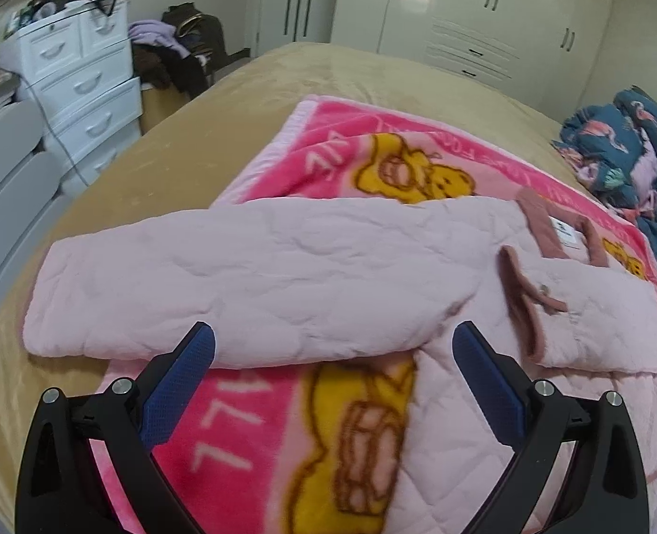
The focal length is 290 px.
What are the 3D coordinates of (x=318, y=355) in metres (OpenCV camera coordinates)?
(-0.007, 0.065, 0.207)

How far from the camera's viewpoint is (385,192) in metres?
0.391

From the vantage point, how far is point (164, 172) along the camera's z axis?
0.370 metres

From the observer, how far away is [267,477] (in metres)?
0.171

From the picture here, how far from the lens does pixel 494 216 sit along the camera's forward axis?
35.6cm

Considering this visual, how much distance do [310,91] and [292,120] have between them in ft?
0.761

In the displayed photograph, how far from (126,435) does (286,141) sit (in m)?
0.451

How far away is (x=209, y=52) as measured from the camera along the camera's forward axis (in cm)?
121.2

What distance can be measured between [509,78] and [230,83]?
241.1 cm

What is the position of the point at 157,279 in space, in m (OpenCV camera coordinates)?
(-0.145, 0.013, 0.219)

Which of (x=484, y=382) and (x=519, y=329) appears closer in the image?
(x=484, y=382)

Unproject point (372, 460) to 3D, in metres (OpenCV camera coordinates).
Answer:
(0.033, 0.152, 0.191)

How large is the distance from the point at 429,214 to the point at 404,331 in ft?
0.524

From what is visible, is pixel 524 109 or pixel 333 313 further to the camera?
pixel 524 109

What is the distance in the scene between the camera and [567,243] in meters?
0.382

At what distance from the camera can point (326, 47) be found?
3.525ft

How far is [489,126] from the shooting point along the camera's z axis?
74.4 cm

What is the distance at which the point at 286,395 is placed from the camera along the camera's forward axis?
212 mm

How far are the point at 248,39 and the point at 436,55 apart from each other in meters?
1.955

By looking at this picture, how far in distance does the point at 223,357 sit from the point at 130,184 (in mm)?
323

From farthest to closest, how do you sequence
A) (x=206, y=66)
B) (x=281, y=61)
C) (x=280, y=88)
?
(x=206, y=66) > (x=281, y=61) > (x=280, y=88)

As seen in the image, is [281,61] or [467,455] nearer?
[467,455]

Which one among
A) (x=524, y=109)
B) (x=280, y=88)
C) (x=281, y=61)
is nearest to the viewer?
(x=280, y=88)
